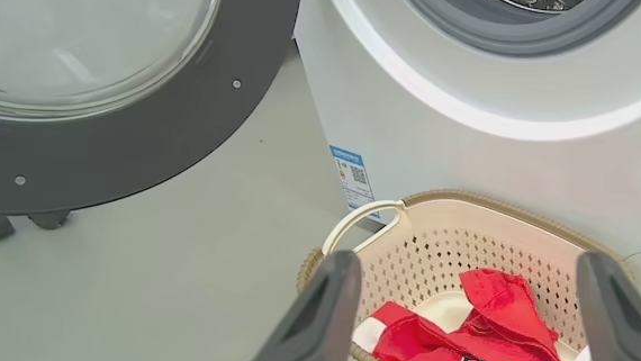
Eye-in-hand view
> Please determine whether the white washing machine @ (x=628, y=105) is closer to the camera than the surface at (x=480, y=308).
yes
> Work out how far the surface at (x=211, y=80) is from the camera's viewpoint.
59.3cm
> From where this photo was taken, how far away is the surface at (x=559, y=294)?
55.1cm
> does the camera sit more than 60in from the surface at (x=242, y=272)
no
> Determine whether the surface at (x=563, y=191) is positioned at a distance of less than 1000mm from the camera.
yes
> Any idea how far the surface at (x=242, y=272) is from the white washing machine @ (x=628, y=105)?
60.0cm
